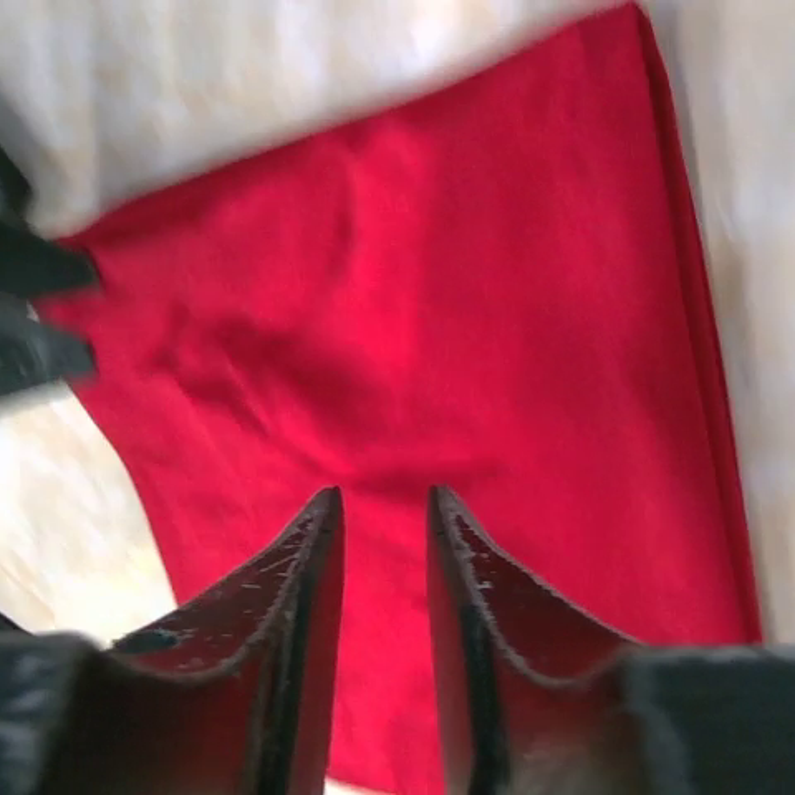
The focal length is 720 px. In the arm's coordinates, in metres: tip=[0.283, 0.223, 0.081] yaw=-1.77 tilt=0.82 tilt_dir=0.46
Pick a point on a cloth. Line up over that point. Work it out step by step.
Cloth: pixel (396, 313)
Where the gripper would land: (515, 427)
Gap right in the image ≈ -0.039 m
Gap up in the image ≈ 0.030 m
Image right, in the arm's axes = (cos(yaw), sin(yaw)) = (cos(-1.77), sin(-1.77)) = (-0.198, -0.980)
Image up, in the arm's axes = (-sin(yaw), cos(yaw)) = (0.980, -0.198)
Move = gap right × image right + gap up × image up = -0.039 × (-0.198, -0.980) + 0.030 × (0.980, -0.198) = (0.037, 0.032) m
New position = tip + move = (0.283, 0.223) + (0.037, 0.032) = (0.320, 0.255) m
Length of the move = √(0.037² + 0.032²) = 0.049 m
Lined up before the move (within 0.02 m)? 0.049 ≥ 0.02, so no
